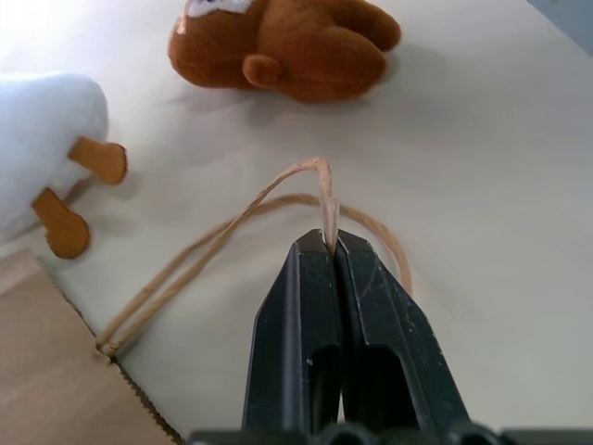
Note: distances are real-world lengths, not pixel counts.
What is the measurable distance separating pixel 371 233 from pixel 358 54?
0.076m

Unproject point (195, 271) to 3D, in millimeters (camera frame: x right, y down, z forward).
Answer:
(-40, 18, 145)

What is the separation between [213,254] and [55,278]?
0.075m

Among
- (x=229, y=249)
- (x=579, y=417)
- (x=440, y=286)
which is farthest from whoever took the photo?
(x=229, y=249)

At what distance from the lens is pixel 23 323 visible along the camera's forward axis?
137mm

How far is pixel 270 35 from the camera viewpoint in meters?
0.159

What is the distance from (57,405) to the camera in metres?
0.116

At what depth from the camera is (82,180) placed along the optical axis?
0.189 meters

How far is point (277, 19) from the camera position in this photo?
15.8 centimetres

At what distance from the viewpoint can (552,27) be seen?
16.9 centimetres

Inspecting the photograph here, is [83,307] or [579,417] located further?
[83,307]

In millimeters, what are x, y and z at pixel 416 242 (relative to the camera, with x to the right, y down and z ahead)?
(43, 6, 130)

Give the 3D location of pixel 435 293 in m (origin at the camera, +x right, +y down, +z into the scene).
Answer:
(0.045, 0.022, 0.118)

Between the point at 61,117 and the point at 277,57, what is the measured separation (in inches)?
3.87

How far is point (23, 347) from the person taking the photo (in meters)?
0.130

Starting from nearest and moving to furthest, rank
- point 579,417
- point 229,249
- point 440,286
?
point 579,417, point 440,286, point 229,249

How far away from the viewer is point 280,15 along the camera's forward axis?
0.158m

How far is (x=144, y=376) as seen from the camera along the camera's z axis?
0.127 meters

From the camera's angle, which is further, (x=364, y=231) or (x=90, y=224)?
(x=90, y=224)

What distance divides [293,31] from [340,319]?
0.133 meters

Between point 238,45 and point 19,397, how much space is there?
158mm

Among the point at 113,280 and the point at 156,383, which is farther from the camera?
the point at 113,280

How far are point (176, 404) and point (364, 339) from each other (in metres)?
0.088
